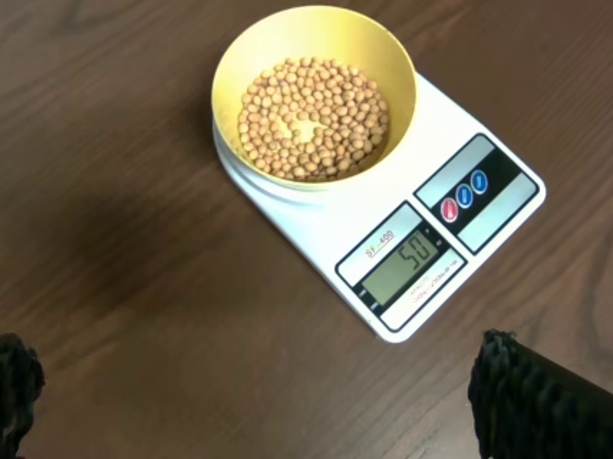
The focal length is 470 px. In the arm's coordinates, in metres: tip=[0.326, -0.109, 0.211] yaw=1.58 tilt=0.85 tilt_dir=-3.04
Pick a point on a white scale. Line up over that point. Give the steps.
White scale: pixel (396, 237)
Going straight down, the gripper lands at: (290, 382)
Gap right in the image ≈ 0.071 m
Gap up in the image ≈ 0.087 m
Image right, in the arm's axes = (cos(yaw), sin(yaw)) = (cos(1.58), sin(1.58)) = (-0.009, 1.000)
Image up, in the arm's axes = (-sin(yaw), cos(yaw)) = (-1.000, -0.009)
Move = gap right × image right + gap up × image up = 0.071 × (-0.009, 1.000) + 0.087 × (-1.000, -0.009) = (-0.088, 0.070) m
Goal = tip + move = (0.326, -0.109) + (-0.088, 0.070) = (0.238, -0.039) m
Length of the move = √((-0.088)² + 0.070²) = 0.112 m
Lined up before moving (within 0.02 m)? 0.112 ≥ 0.02, so no
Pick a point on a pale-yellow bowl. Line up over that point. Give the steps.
Pale-yellow bowl: pixel (315, 30)
Going straight down, the gripper lands at: (290, 382)
Gap right in the image ≈ 0.023 m
Gap up in the image ≈ 0.216 m
Image right, in the arm's axes = (cos(yaw), sin(yaw)) = (cos(1.58), sin(1.58)) = (-0.009, 1.000)
Image up, in the arm's axes = (-sin(yaw), cos(yaw)) = (-1.000, -0.009)
Move = gap right × image right + gap up × image up = 0.023 × (-0.009, 1.000) + 0.216 × (-1.000, -0.009) = (-0.216, 0.021) m
Goal = tip + move = (0.326, -0.109) + (-0.216, 0.021) = (0.110, -0.088) m
Length of the move = √((-0.216)² + 0.021²) = 0.217 m
Lined up before moving (within 0.02 m)? 0.217 ≥ 0.02, so no
